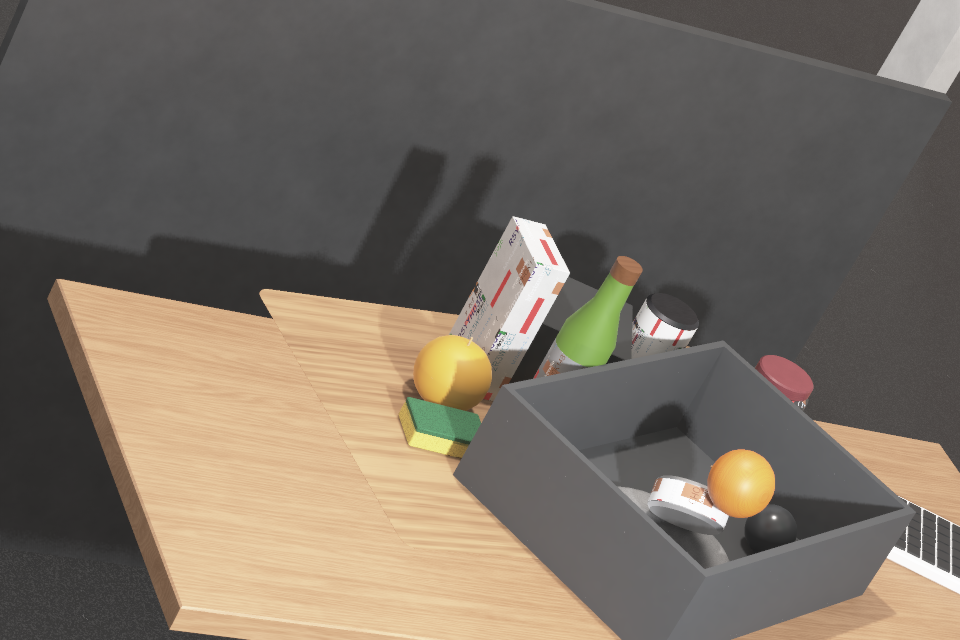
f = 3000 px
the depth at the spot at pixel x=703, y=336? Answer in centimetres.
389 centimetres

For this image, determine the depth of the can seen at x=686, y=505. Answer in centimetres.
312 centimetres

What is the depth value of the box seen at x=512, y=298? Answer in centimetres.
320 centimetres

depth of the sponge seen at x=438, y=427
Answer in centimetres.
312 centimetres

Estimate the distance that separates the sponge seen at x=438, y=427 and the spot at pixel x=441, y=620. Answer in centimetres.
30 centimetres

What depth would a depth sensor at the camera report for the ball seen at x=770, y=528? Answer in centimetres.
321 centimetres

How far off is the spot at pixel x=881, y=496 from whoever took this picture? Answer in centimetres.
324 centimetres

